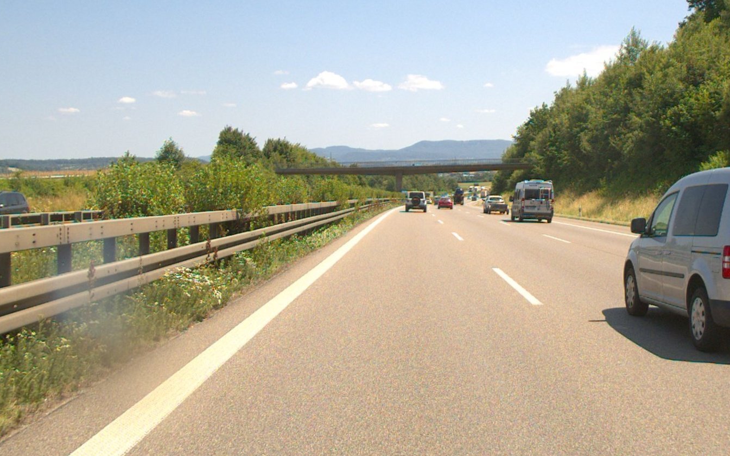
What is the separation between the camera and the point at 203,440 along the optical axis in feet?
18.0

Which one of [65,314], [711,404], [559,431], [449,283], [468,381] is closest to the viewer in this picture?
[559,431]

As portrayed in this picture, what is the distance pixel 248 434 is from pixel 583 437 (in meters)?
2.09

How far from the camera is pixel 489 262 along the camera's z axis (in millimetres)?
19724

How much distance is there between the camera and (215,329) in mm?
9688

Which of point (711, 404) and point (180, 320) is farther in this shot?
point (180, 320)

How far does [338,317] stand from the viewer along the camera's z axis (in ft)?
35.2

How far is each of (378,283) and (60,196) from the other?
58.9m

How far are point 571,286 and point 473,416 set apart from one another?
30.1 feet

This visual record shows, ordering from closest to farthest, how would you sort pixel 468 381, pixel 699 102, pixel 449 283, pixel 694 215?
pixel 468 381, pixel 694 215, pixel 449 283, pixel 699 102

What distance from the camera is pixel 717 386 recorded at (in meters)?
7.00

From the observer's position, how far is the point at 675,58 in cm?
7270

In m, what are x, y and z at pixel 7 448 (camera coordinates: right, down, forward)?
(-2.08, 1.22, 5.32)

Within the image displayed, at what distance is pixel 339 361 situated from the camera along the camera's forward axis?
7.97m

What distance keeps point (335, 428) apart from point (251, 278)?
874 cm

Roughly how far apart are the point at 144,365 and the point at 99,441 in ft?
7.80

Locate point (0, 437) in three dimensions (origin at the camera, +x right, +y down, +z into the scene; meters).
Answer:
(-2.17, 1.19, 5.46)

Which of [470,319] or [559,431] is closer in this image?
[559,431]

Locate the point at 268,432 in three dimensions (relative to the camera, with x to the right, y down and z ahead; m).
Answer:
(-0.61, 1.24, 5.67)

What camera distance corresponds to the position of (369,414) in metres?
6.04

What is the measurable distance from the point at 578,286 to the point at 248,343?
298 inches

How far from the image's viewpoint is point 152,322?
9.00m

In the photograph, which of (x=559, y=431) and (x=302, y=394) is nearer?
(x=559, y=431)
